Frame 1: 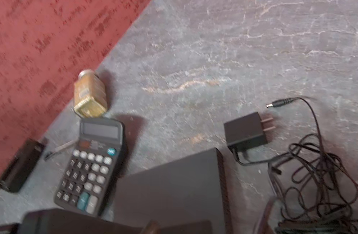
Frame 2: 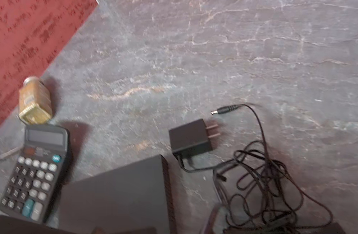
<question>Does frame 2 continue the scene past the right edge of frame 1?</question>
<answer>yes</answer>
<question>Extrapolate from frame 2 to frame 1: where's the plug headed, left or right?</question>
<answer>right</answer>
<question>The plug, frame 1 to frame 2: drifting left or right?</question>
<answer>left</answer>
